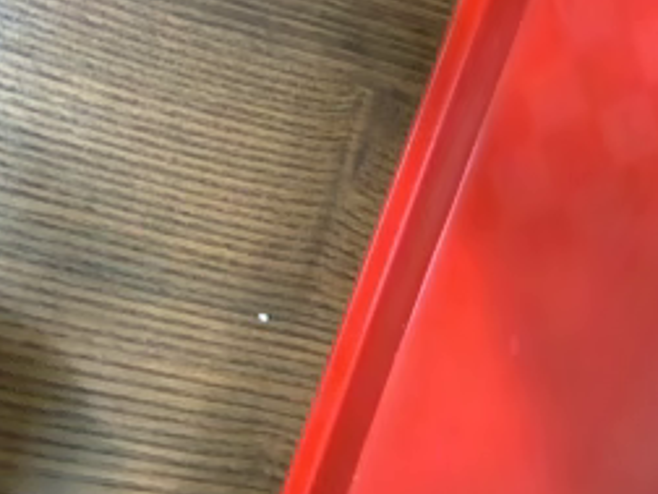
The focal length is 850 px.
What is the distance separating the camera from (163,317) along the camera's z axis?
0.548ft

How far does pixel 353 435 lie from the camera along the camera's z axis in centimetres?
16.8

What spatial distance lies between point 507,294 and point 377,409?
3.6 centimetres

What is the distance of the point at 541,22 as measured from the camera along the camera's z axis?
0.166 meters

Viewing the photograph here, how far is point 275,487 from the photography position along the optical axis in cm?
17.3

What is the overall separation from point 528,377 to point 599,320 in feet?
0.064

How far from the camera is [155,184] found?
0.539ft

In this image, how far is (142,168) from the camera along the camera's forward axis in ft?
0.538

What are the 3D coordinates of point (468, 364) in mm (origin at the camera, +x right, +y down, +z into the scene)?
(29, 24, 172)

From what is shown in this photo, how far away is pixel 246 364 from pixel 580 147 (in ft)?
0.263

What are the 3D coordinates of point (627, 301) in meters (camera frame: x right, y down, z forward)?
(0.064, 0.012, 0.174)

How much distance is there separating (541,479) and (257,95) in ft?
0.324

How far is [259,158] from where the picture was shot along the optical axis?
16.6 cm

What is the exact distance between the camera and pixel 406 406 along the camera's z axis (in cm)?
17.1

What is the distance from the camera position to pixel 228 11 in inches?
6.41

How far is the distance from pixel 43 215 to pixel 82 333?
0.074 ft

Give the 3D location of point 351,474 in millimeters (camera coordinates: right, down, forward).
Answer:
(5, 46, 171)

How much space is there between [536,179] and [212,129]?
0.064 m
